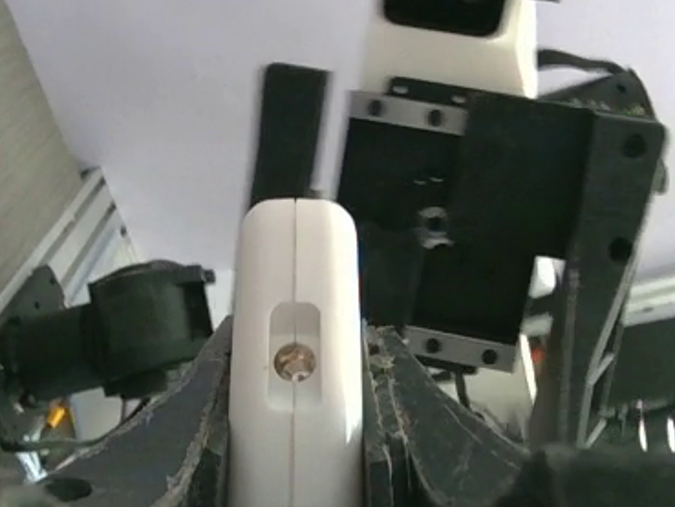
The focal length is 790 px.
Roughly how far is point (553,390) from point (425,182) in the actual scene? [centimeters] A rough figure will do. It comes to 9 centimeters.
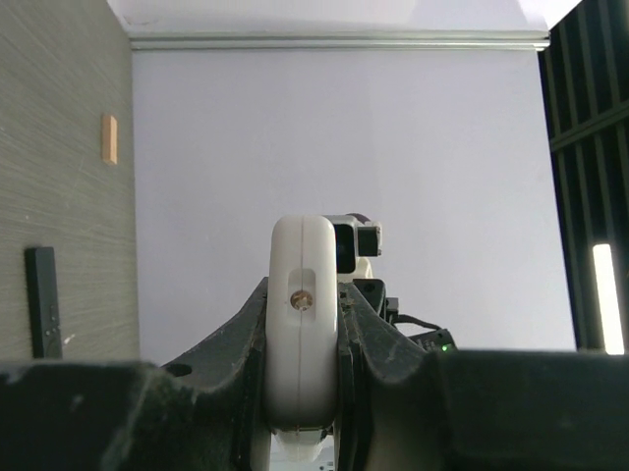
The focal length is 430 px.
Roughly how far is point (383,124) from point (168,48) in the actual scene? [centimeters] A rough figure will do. It comes to 49 centimeters.
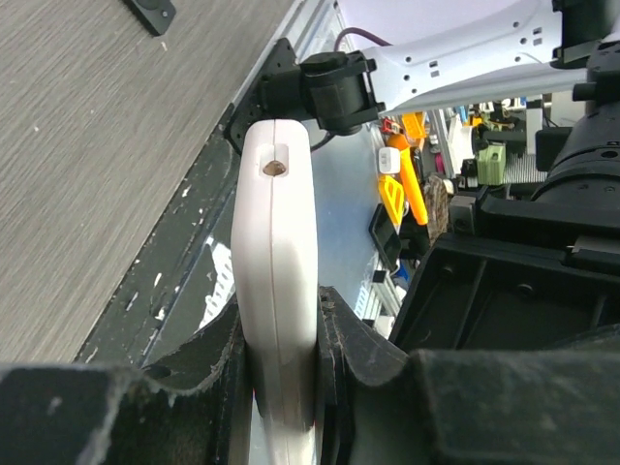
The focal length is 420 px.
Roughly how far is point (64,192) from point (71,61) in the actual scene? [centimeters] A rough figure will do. It comes to 10 centimeters.
